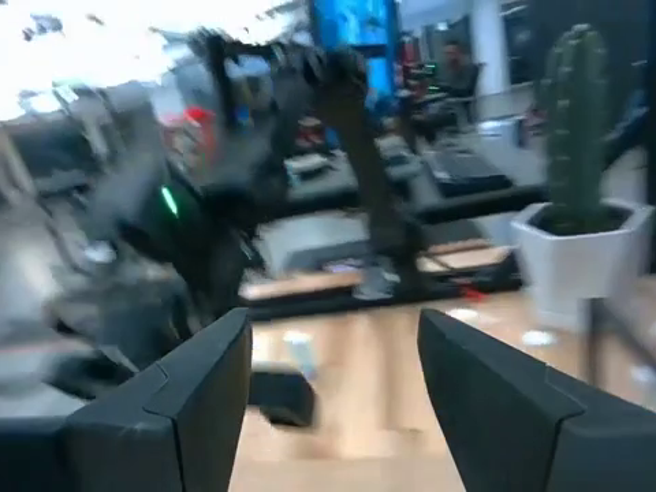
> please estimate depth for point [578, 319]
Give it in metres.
0.572m.
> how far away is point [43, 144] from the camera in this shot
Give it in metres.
3.740m.
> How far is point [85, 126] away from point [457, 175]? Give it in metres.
3.973m.
